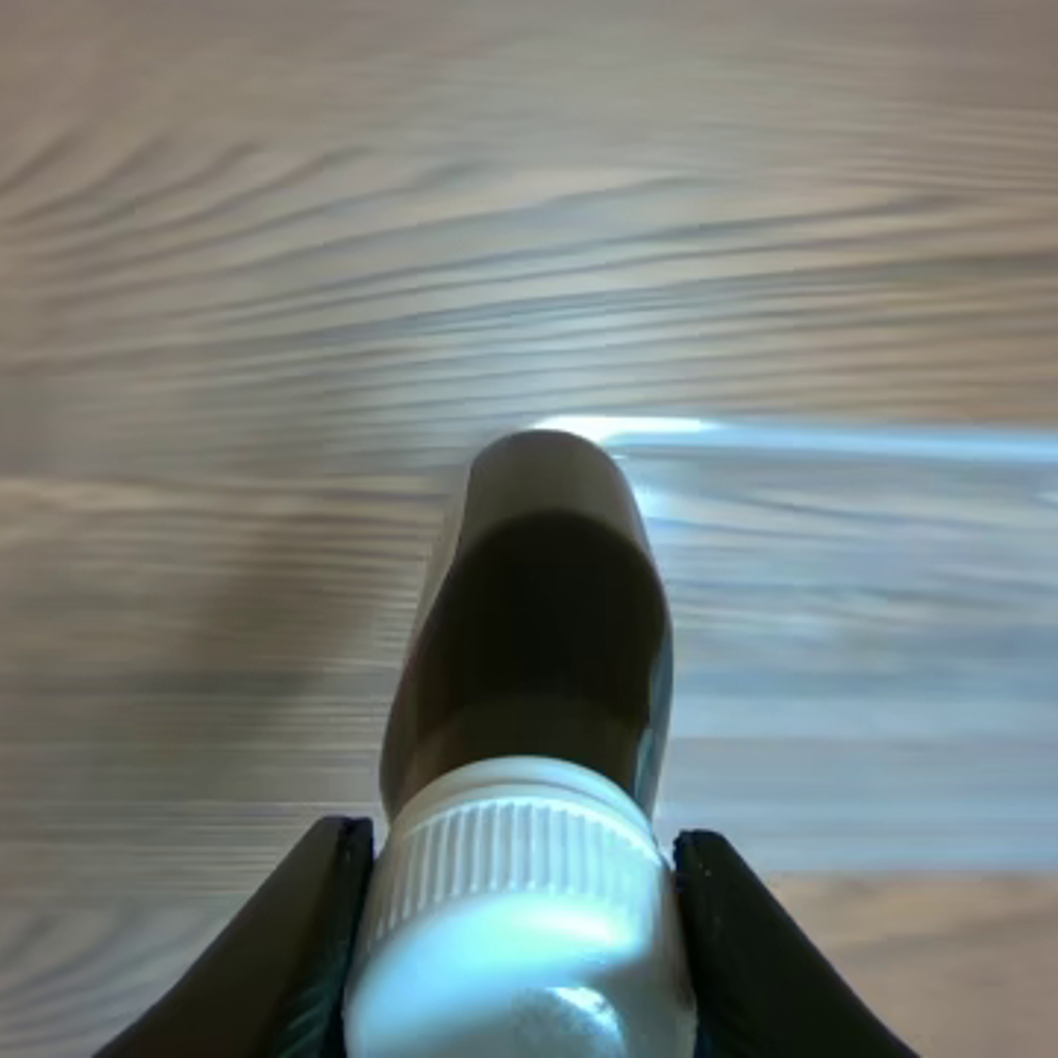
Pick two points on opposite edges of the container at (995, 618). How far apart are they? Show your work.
Real span ≈ 18.6 cm
Opposite edges: (994, 433), (997, 868)
Span in pixels = √((997 - 994)² + (868 - 433)²) = 435 px
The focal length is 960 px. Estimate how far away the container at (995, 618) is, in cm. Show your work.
Depth = focal length · real span / span in pixels = 960 · 18.6 / 435 = 41.0 cm
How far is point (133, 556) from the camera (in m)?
0.345
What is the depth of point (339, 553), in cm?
35.6
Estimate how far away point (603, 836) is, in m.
0.084
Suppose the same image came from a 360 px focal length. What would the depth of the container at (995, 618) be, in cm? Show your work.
Depth = focal length · real span / span in pixels = 360 · 18.6 / 435 = 15.4 cm
